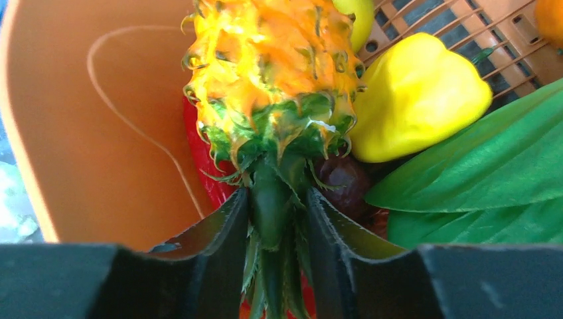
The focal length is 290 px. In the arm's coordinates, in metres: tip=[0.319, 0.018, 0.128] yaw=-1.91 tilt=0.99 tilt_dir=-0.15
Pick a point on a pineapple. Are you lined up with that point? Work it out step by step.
Pineapple: at (274, 64)
Going straight down, the gripper lands at: (277, 192)
Gap right in the picture ≈ 0.012 m
Gap up in the picture ≈ 0.049 m
Picture right, in the arm's axes = (cos(yaw), sin(yaw)) = (cos(-1.91), sin(-1.91)) = (-0.333, -0.943)
Picture up, in the arm's axes = (-sin(yaw), cos(yaw)) = (0.943, -0.333)
Move = gap right * picture right + gap up * picture up = 0.012 * (-0.333, -0.943) + 0.049 * (0.943, -0.333) = (0.042, -0.028) m
Target = tip + move = (0.319, 0.018) + (0.042, -0.028) = (0.361, -0.010) m
Length of the move = sqrt(0.042^2 + (-0.028)^2) = 0.050 m
Lined up (within 0.02 m)? 0.050 >= 0.02, so no
